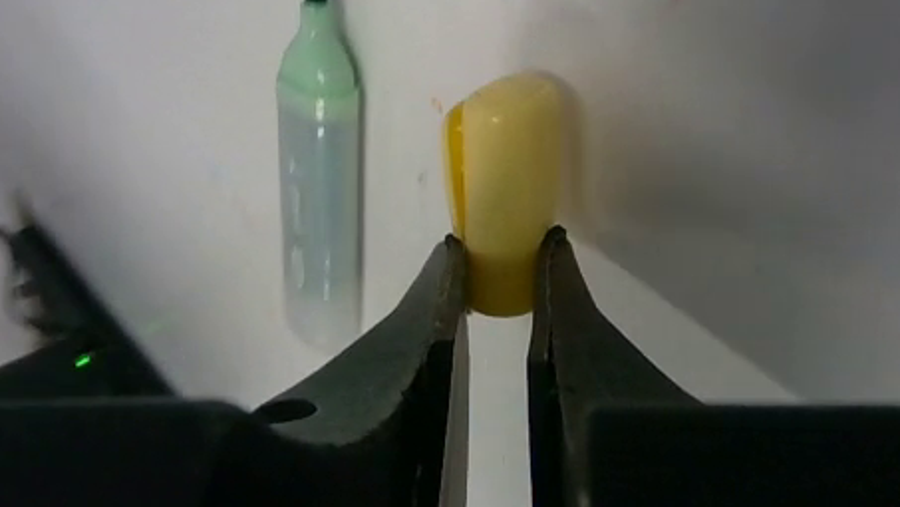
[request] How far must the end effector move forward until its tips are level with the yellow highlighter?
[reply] About 7 millimetres
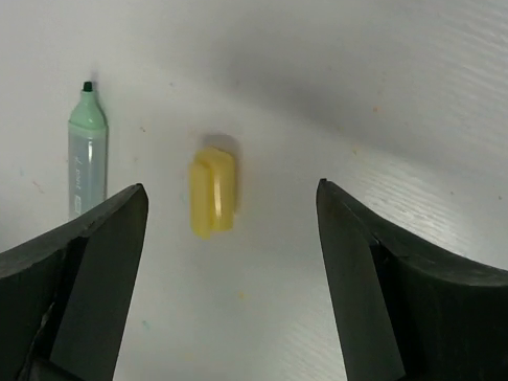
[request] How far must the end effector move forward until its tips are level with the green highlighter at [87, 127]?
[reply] About 75 millimetres
